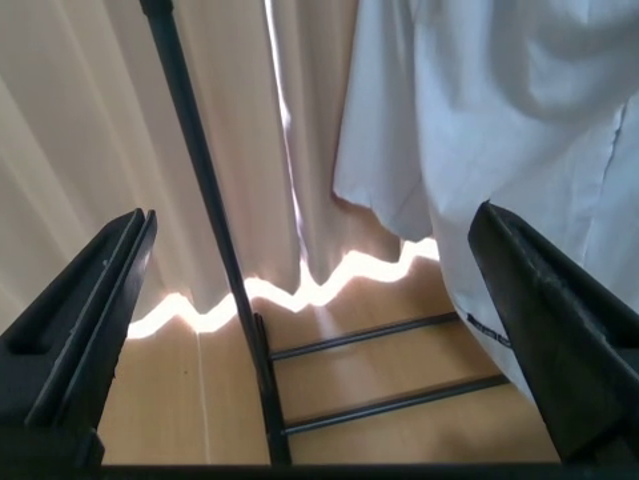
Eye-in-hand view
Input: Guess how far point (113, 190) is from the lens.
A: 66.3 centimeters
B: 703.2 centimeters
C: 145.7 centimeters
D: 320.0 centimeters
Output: A
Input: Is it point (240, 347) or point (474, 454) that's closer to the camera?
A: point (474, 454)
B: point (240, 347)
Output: A
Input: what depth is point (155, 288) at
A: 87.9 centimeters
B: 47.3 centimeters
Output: A
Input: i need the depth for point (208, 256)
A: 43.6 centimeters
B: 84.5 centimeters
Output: B
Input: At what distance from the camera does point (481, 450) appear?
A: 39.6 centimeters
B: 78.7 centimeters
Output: B
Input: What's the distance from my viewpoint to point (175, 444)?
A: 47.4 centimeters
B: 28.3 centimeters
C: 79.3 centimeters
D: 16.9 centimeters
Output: C
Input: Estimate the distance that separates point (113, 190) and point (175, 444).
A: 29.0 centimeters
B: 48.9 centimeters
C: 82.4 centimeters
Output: B
